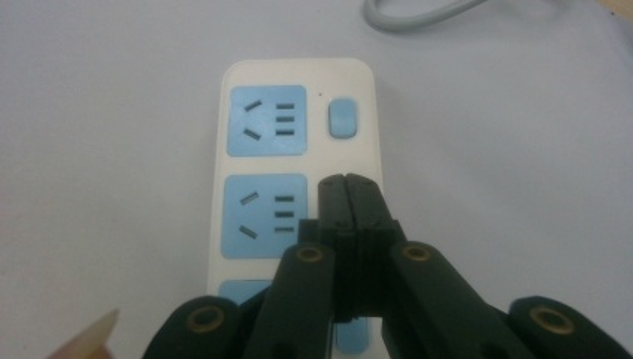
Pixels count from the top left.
The strip at column 299, row 157 lies at roughly 137 mm from the camera.
The distance between the lens and the blue switch at column 342, row 117 is 142 mm.
The spot at column 517, row 159 is at a depth of 173 mm.
